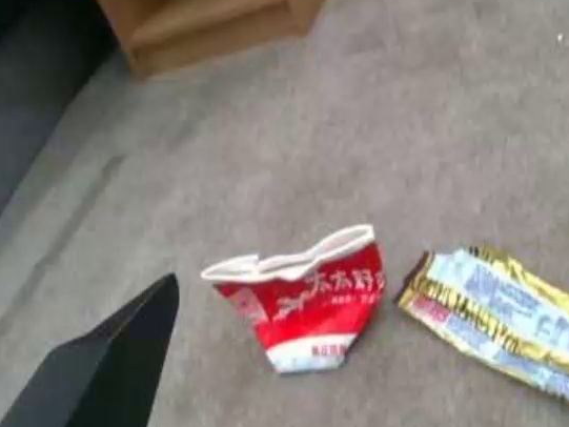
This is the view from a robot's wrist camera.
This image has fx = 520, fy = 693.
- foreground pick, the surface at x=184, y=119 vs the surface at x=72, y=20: The surface at x=184, y=119
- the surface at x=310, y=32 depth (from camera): 84.0 centimeters
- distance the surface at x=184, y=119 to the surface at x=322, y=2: 28.0 centimeters
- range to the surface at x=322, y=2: 88.9 centimeters
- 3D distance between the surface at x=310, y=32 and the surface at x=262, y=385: 50.9 centimeters
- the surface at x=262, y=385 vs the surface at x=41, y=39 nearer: The surface at x=262, y=385
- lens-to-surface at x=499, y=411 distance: 34.9 centimeters
